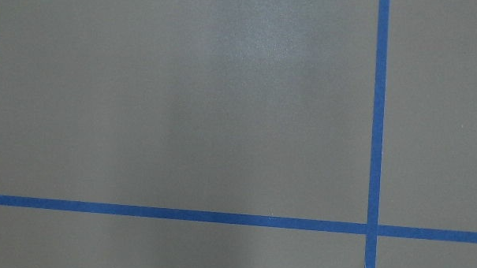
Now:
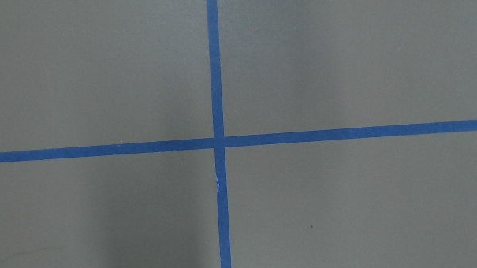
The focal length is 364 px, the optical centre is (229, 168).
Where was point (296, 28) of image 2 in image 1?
[464, 125]
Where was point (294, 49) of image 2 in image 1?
[460, 145]
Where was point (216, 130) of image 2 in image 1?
[370, 217]
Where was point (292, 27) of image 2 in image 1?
[461, 124]
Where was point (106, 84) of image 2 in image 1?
[263, 154]
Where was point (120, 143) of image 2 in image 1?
[270, 216]
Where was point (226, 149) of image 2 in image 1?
[378, 237]
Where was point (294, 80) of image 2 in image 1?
[457, 177]
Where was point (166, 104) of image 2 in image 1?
[322, 183]
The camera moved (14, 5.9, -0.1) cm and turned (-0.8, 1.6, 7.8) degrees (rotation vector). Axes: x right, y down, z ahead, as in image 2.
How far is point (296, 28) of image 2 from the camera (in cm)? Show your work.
Same point in image 1: (464, 125)
Lens distortion: small
Corrected for the turn = (464, 125) rotated by (0.8, -1.6, -7.8) degrees = (442, 90)
Shift in x = 442 - 296 = 146 px
Pixels from centre = 442 - 229 = 213 px
Depth = (focal length · move right - pixels from centre · move ahead) / shift = (364 · 14 - 213 · (-0.1)) / 146 = (5096 - (-21.3)) / 146 = 5117.3 / 146 = 35.1 cm
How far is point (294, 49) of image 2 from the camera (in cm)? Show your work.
Same point in image 1: (460, 145)
Lens distortion: small
Corrected for the turn = (460, 145) rotated by (0.8, -1.6, -7.8) degrees = (441, 110)
Shift in x = 441 - 294 = 147 px
Pixels from centre = 441 - 229 = 212 px
Depth = (focal length · move right - pixels from centre · move ahead) / shift = (364 · 14 - 212 · (-0.1)) / 147 = (5096 - (-21.2)) / 147 = 5117.2 / 147 = 34.8 cm
